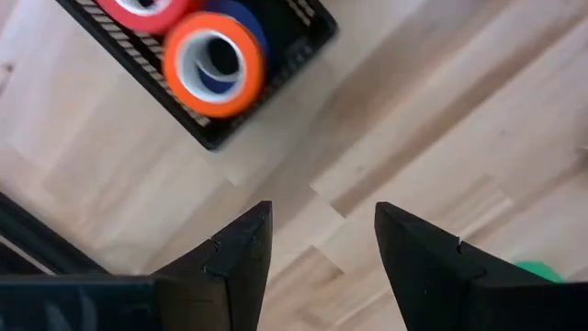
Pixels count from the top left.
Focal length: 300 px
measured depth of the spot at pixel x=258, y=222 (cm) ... 8.6
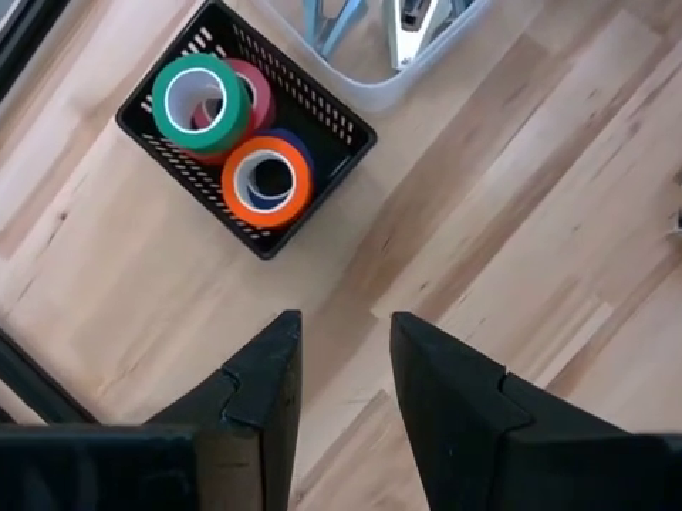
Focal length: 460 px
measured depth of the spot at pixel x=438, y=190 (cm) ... 35.1
